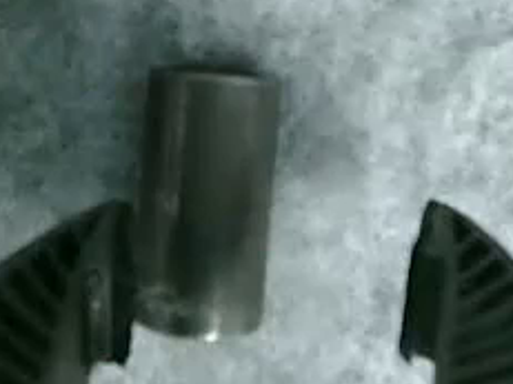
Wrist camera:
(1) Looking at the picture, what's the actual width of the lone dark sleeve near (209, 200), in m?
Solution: It measures about 0.017 m.
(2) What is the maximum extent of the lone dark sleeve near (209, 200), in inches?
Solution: close to 1.4 in
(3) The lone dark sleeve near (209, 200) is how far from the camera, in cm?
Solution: It's 12.5 cm away.
